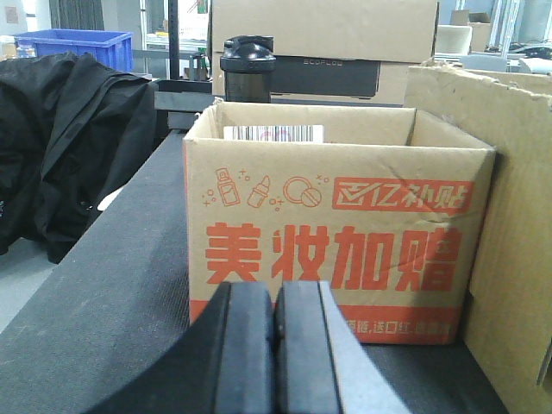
Query: Next, the distance between the black jacket near (69, 147) and the surface at (387, 387). In mm, please.
Result: 1061mm
Query: Which has the larger depth value, the black jacket near (69, 147) or the red-and-white printed carton near (336, 224)?
Result: The black jacket
Query: At what distance from the camera does the surface at (430, 302) appear, in mm?
Result: 308mm
Query: Find the depth of the surface at (149, 394). In mm, please.
Result: 64mm
Query: quick q: the surface at (522, 374) under 100mm from the cam? Reply YES or NO.
Result: NO
Query: Can you tell me whether the surface at (529, 194) or the surface at (357, 86) is closer to the camera?
Result: The surface at (529, 194)
Query: Distance of the red-and-white printed carton near (336, 224) relative to the surface at (149, 394), in mm?
Result: 231mm
